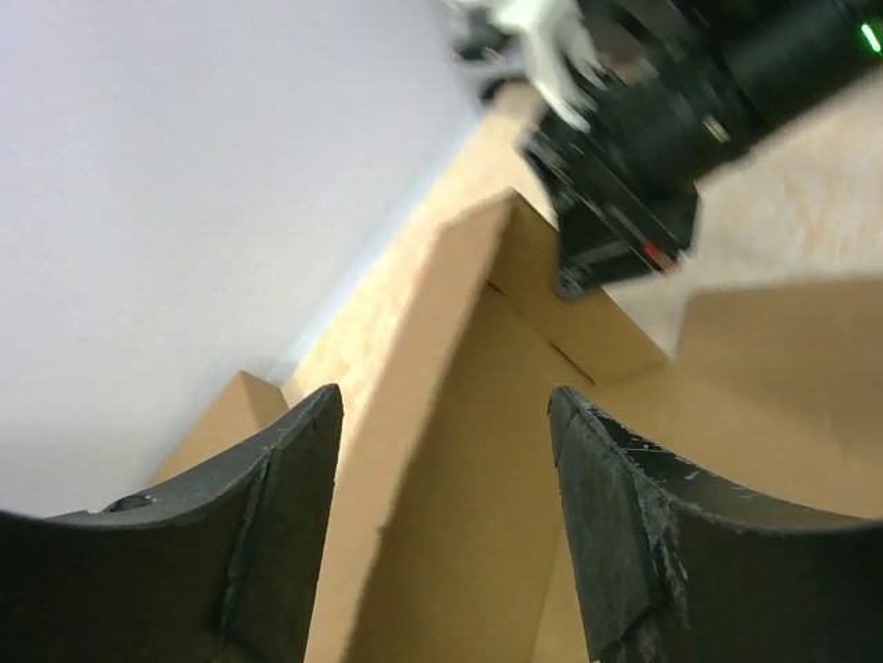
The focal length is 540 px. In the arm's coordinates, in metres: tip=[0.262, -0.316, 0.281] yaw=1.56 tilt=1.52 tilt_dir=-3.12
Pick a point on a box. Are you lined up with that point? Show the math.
Box: pixel (446, 565)
Going straight down, the gripper lands at: (717, 577)
Offset right in the picture ≈ -0.122 m
Offset up in the picture ≈ 0.005 m
Picture right, in the arm's axes = (cos(yaw), sin(yaw)) = (cos(1.56), sin(1.56)) = (0.011, 1.000)
Picture up, in the arm's axes = (-sin(yaw), cos(yaw)) = (-1.000, 0.011)
Move = offset right × picture right + offset up × picture up = -0.122 × (0.011, 1.000) + 0.005 × (-1.000, 0.011) = (-0.006, -0.122) m
New position = tip + move = (0.262, -0.316) + (-0.006, -0.122) = (0.256, -0.438) m
Length of the move = √((-0.006)² + (-0.122)²) = 0.122 m
Lined up (within 0.02 m)? 0.122 ≥ 0.02, so no
